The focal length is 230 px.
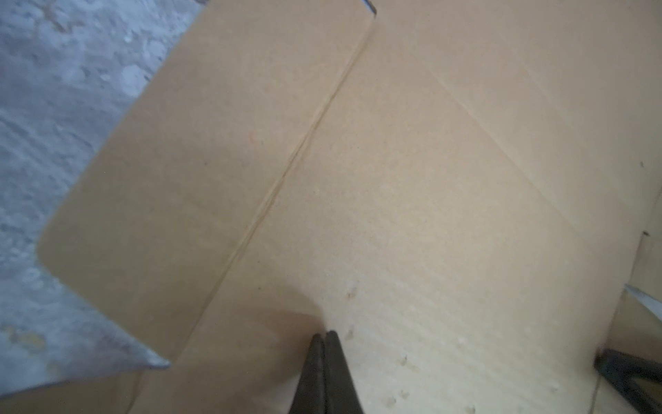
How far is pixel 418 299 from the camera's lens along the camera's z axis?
0.115 metres

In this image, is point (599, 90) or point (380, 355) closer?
point (380, 355)

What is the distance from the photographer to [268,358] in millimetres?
92

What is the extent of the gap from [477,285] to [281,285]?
0.108 m

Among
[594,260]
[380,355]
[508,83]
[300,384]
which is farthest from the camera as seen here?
[594,260]

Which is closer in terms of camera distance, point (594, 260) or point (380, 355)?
point (380, 355)

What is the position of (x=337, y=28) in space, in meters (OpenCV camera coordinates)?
(0.006, -0.075, 0.101)

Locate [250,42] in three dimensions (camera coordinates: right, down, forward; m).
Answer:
(-0.028, -0.062, 0.090)

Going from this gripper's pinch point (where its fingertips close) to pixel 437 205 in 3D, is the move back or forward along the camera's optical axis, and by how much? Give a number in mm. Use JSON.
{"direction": "forward", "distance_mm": 25}

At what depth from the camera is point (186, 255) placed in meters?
0.083

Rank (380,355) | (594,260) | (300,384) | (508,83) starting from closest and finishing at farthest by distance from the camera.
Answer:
(300,384)
(380,355)
(508,83)
(594,260)

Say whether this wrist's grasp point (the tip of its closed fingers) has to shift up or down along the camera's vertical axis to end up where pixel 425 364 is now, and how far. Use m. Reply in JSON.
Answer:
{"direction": "down", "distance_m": 0.020}

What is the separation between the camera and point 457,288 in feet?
0.404

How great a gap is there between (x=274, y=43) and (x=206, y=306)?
0.323 feet

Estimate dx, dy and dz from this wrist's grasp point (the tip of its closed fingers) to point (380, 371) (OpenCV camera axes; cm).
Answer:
(2.7, 1.8, 1.4)

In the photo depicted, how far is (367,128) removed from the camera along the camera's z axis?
0.106 m

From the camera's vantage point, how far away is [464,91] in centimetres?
12.5

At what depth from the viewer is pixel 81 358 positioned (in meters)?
0.074

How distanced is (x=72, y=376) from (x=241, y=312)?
53 millimetres

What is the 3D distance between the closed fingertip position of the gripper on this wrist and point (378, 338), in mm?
30

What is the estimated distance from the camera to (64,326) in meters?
0.073

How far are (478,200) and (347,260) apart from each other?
84 mm

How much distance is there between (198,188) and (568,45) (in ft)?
0.805

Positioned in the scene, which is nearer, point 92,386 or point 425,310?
point 92,386

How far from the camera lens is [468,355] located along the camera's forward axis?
4.92 inches

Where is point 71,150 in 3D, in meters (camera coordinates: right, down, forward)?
(-0.080, -0.019, 0.073)

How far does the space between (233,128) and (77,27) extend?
53 mm
